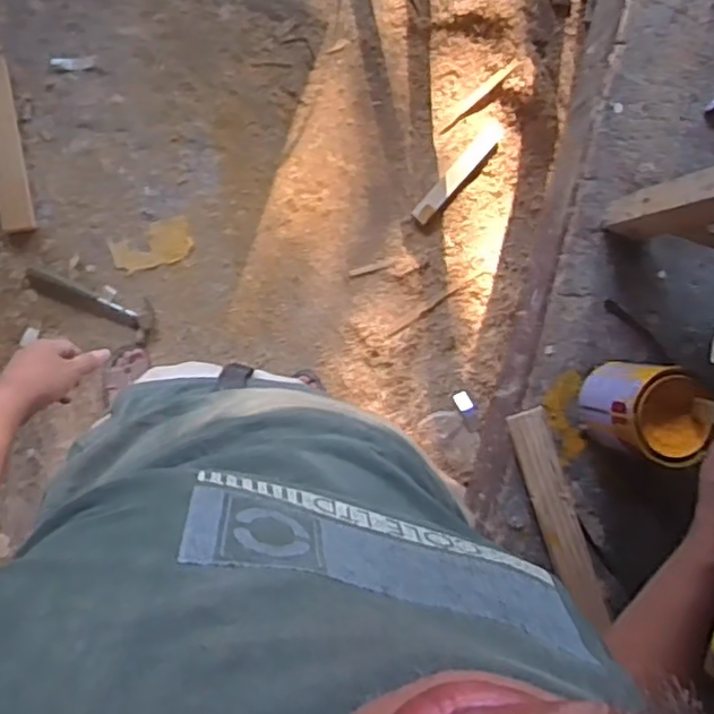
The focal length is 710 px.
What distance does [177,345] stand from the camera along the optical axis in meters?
1.597

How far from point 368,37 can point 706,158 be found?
3.332 ft

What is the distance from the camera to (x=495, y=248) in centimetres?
170.0

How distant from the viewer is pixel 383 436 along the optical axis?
0.482 m

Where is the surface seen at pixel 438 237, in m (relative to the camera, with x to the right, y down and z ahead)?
(0.193, -0.285, 1.666)

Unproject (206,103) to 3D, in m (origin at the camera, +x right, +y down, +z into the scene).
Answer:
(-0.341, -0.575, 1.588)

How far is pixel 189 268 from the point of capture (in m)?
1.590

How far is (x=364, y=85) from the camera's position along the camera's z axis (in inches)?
65.11

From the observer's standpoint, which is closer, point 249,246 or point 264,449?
point 264,449

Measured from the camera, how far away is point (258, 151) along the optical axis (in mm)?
1589

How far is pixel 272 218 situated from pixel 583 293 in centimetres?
89.4

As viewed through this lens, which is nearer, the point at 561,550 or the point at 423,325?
the point at 561,550

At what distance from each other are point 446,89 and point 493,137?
16.3 cm

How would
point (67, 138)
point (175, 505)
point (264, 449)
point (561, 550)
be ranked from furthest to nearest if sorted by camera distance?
point (67, 138) > point (561, 550) > point (264, 449) > point (175, 505)

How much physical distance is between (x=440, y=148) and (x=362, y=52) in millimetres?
291

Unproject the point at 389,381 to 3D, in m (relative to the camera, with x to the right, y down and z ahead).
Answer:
(0.077, 0.057, 1.657)

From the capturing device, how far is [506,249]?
170.3cm

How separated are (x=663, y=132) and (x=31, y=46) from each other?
4.360 ft

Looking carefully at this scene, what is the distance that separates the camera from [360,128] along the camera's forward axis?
165.3 cm

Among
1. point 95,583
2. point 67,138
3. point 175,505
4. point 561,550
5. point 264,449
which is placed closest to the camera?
point 95,583

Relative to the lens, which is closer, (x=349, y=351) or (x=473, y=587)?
(x=473, y=587)

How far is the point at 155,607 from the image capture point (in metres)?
0.257

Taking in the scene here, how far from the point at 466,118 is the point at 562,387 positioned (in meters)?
0.998
